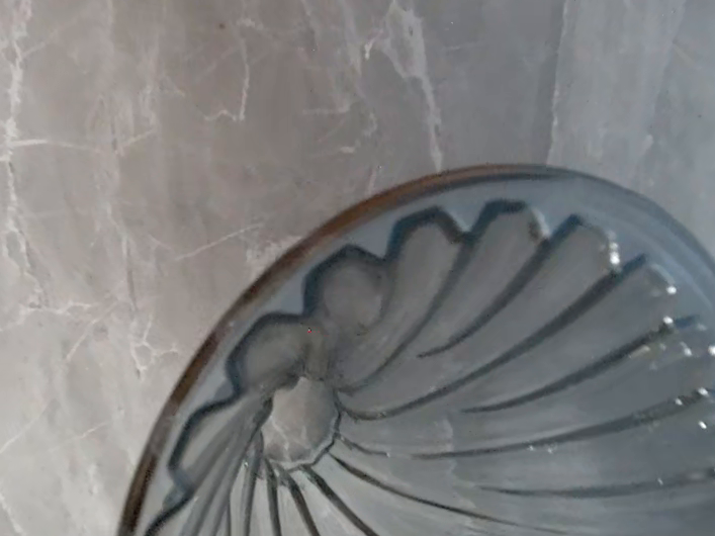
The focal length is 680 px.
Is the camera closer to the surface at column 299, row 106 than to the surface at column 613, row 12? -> yep
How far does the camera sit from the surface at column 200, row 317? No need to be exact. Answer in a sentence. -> The depth is 16 cm.
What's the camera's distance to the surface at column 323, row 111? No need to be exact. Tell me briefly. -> Looks like 17 cm.
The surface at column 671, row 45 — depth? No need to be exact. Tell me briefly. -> 22 cm from the camera.
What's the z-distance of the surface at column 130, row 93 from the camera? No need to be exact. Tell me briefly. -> 15 cm from the camera.
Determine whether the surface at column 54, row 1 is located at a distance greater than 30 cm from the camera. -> nope
